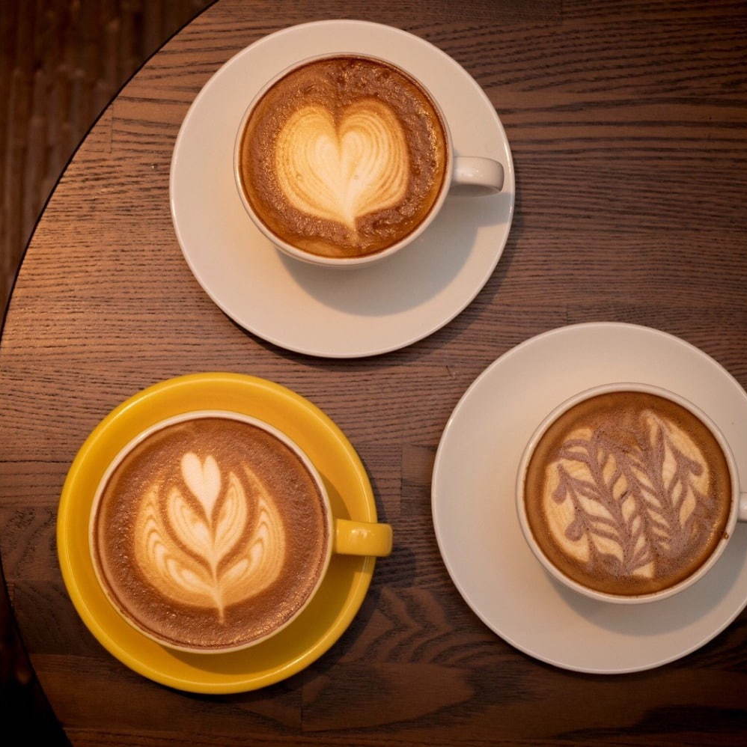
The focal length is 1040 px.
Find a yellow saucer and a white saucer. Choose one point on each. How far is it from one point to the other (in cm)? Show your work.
Yellow saucer: pixel (325, 600), depth ≈ 47.2 cm
White saucer: pixel (496, 525), depth ≈ 47.2 cm
Difference in the image plane ≈ 8.5 cm
Depth difference = 47.2 - 47.2 = 0.0 cm
Total distance = √(difference in the image plane² + depth difference²) = √(8.5² + 0.0²) = 8.5 cm
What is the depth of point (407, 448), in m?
0.484
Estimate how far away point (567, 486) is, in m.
0.447
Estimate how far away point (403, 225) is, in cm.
45.5
